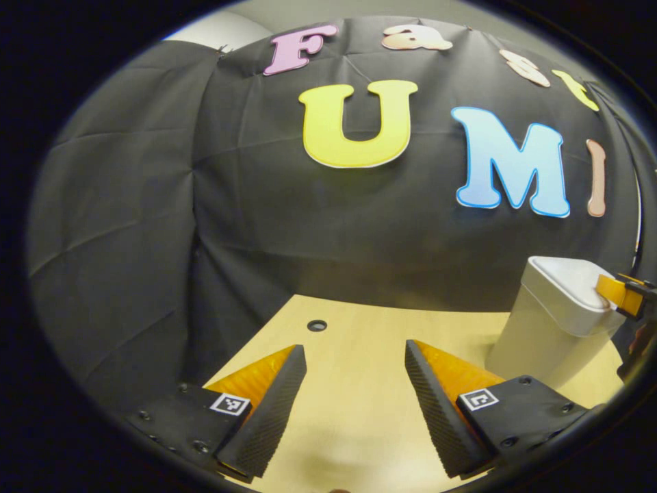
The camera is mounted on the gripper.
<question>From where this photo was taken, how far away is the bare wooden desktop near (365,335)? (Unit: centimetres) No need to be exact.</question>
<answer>~56 centimetres</answer>
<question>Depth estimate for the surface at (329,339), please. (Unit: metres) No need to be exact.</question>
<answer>~0.55 metres</answer>
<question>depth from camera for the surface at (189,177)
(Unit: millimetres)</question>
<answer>~791 millimetres</answer>
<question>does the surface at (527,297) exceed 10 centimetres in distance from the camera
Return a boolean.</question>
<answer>true</answer>
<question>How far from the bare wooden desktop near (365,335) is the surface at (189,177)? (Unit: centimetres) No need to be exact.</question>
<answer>~99 centimetres</answer>
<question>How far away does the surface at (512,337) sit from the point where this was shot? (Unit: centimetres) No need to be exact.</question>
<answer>~30 centimetres</answer>
